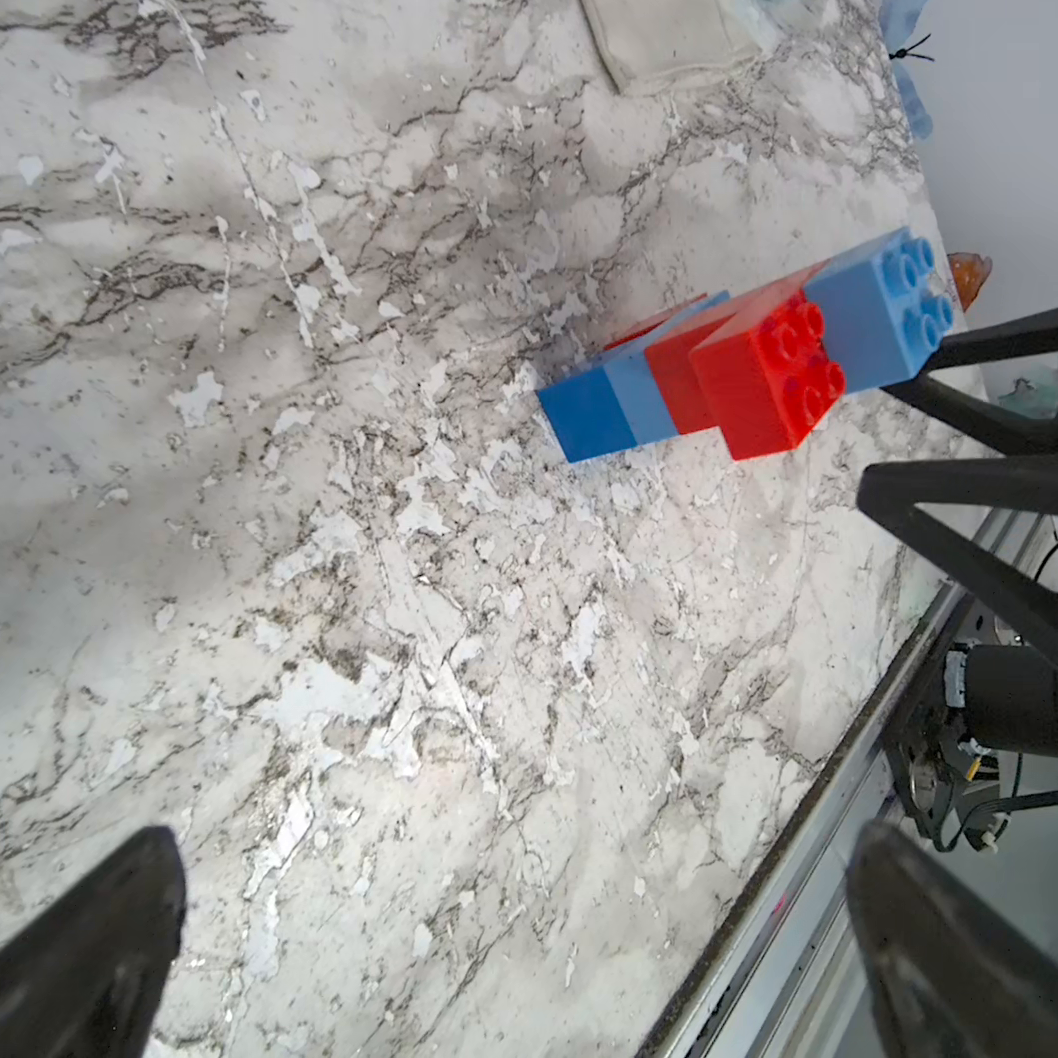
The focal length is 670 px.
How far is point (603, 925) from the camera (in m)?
0.264
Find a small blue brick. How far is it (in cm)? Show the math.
Position in the image: (885, 318)
Edge pixels: (858, 245), (910, 378)
Size in pixels = √((910 − 858)² + (378 − 245)²) = 143 px
Real size ≈ 3.3 cm
Distance from the camera = focal length × real size ÷ size in pixels = 670 × 3.3 ÷ 143 = 15.5 cm
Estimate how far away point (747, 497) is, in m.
0.360
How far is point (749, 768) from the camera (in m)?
0.330
